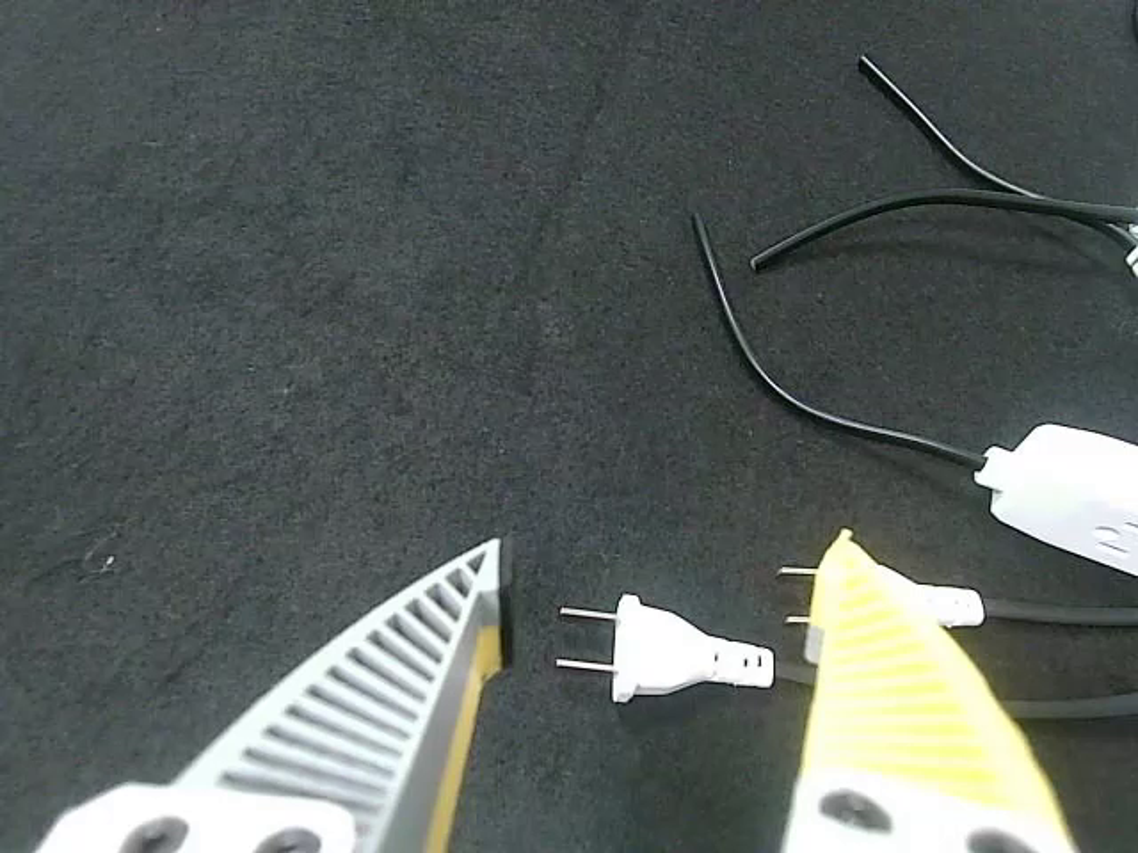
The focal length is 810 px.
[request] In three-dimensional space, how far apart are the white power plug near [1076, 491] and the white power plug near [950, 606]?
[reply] Approximately 1.7 inches.
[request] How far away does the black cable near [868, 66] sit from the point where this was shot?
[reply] Approximately 12.1 inches.
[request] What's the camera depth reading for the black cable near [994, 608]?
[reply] Approximately 8.2 inches.
